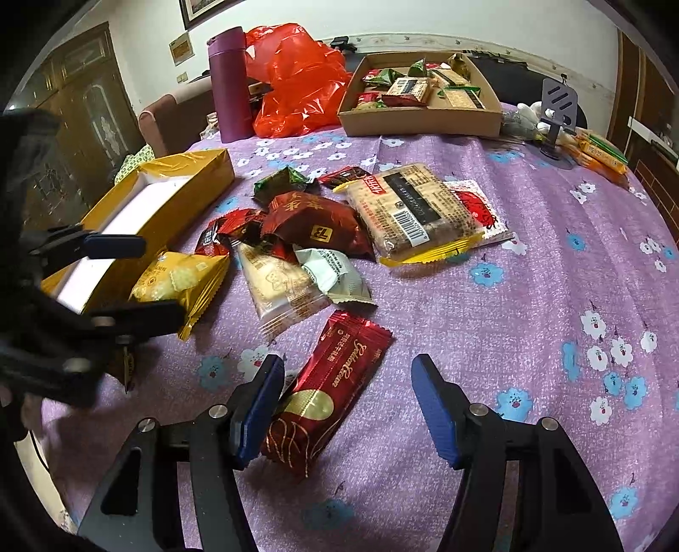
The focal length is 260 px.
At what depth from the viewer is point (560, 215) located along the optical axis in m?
0.17

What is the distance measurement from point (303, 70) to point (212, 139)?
9.41 inches

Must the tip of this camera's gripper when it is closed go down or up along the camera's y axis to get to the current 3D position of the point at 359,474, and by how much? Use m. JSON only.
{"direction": "down", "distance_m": 0.043}

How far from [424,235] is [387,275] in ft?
0.11

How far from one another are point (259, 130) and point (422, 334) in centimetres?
37.9

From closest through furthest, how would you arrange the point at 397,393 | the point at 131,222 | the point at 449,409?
1. the point at 449,409
2. the point at 397,393
3. the point at 131,222

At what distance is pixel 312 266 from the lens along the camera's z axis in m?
0.15

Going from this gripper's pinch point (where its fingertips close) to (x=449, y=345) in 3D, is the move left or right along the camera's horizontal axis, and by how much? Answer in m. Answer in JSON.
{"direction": "right", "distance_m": 0.052}

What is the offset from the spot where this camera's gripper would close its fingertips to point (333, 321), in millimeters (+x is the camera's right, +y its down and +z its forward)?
(-7, -22, 3)

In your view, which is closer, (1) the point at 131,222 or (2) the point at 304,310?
(2) the point at 304,310

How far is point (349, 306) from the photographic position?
148mm

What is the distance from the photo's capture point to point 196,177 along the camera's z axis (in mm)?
209

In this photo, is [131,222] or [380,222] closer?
[380,222]

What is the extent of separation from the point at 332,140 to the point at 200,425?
1.071 feet

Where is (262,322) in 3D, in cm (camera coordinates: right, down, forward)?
(-4.9, 1.7, 14.6)

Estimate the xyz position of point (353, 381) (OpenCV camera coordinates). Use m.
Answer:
(0.004, 0.041, 0.117)

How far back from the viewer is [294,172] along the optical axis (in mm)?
196

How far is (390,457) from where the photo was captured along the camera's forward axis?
0.317ft

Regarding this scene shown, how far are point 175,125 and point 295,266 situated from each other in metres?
1.37

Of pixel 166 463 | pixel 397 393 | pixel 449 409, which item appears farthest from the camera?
pixel 397 393

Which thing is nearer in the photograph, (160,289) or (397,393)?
(397,393)

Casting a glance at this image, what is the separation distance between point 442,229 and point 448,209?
0.76 inches

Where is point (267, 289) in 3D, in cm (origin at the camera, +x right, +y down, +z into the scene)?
(-4.6, -0.1, 15.0)

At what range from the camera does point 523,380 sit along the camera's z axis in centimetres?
10.5

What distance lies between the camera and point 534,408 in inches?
3.71

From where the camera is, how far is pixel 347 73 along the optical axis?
0.31 meters

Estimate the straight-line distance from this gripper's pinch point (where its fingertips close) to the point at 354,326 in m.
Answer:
0.02
